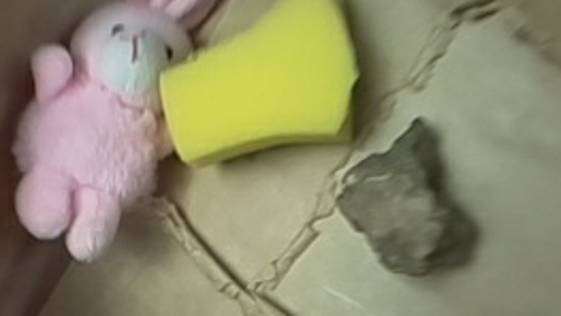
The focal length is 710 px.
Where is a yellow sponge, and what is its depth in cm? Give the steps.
Pixel: (274, 86)
Opposite edges: (160, 87), (353, 55)
Apparent size = sqrt((353 - 160)^2 + (87 - 55)^2) = 196 px
Physical size: about 5.2 cm
Depth = focal length * physical size / apparent size = 710 * 5.2 / 196 = 18.8 cm
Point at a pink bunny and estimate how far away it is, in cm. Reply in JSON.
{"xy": [92, 139], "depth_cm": 19.6}
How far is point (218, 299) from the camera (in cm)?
21.3
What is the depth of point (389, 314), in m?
0.195
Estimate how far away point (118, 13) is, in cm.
20.7
